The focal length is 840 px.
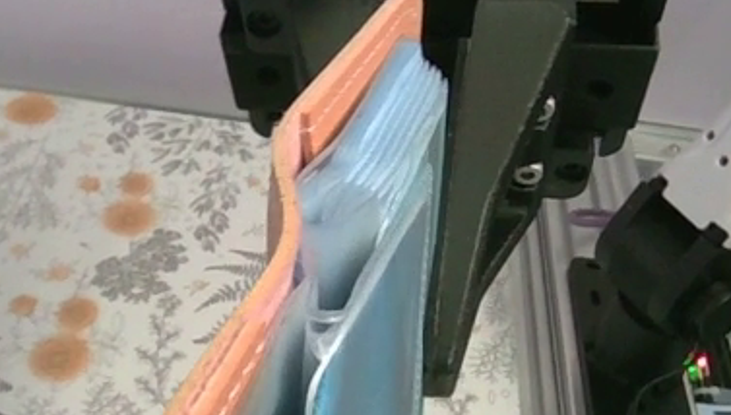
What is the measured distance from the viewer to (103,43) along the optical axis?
0.814m

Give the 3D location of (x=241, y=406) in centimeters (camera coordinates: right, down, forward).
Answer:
(-1.2, 2.0, 8.2)

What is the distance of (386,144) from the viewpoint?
11.3 centimetres

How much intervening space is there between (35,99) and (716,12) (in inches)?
24.16

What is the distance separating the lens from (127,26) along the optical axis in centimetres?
80.2

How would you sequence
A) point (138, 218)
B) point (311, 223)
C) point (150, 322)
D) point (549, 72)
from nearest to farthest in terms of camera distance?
point (311, 223) → point (549, 72) → point (150, 322) → point (138, 218)

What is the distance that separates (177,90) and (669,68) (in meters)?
0.470

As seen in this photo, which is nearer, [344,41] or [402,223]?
[402,223]

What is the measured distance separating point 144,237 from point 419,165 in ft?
1.830

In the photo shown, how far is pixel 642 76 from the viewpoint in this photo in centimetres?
20.3

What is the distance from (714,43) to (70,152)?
0.582 meters

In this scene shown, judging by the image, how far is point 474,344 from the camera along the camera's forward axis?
0.613 metres

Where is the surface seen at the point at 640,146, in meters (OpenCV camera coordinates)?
(0.258, -0.056, 0.821)

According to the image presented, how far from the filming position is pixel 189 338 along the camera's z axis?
1.903 feet

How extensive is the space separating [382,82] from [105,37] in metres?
0.744

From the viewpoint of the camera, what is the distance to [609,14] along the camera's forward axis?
0.199 meters

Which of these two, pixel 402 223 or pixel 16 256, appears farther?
pixel 16 256

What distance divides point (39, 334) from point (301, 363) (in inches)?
20.67

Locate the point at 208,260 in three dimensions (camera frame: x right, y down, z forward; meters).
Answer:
(-0.122, 0.041, 0.639)

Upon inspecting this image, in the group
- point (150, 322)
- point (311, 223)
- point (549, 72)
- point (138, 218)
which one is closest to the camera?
point (311, 223)

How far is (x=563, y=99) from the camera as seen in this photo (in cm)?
20.9

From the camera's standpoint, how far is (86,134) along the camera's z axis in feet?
2.406

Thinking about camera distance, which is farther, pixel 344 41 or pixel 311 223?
pixel 344 41
